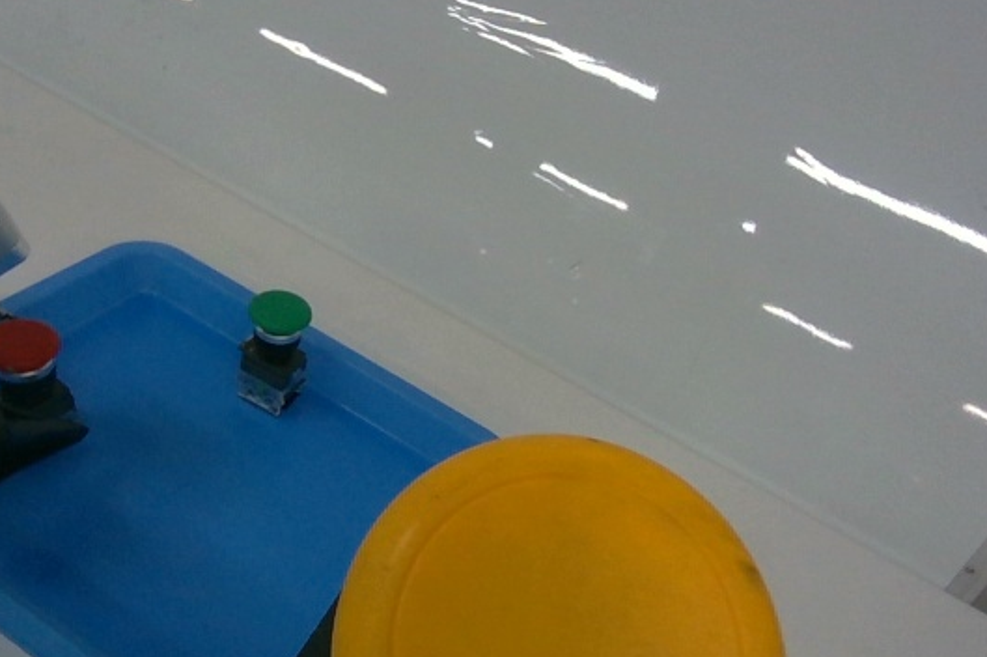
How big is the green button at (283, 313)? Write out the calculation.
True size: about 3.5 cm
Endpoints: (250, 313), (310, 313)
Size in pixels = 310 - 250 = 60 px
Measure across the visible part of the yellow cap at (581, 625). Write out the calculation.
True size: about 3.9 cm
Endpoints: (336, 625), (777, 625)
Size in pixels = 777 - 336 = 441 px
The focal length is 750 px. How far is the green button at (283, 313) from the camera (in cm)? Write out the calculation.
Depth = focal length * true size / size in pixels = 750 * 3.5 / 60 = 43.8 cm
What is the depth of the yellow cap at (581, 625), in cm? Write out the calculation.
Depth = focal length * true size / size in pixels = 750 * 3.9 / 441 = 6.6 cm
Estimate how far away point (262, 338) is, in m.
0.441
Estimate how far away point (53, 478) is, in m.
0.406
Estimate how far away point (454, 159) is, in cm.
60.1
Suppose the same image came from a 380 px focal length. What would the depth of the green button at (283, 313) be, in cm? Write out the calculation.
Depth = focal length * true size / size in pixels = 380 * 3.5 / 60 = 22.2 cm
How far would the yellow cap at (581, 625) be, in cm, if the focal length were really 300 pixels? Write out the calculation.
Depth = focal length * true size / size in pixels = 300 * 3.9 / 441 = 2.7 cm
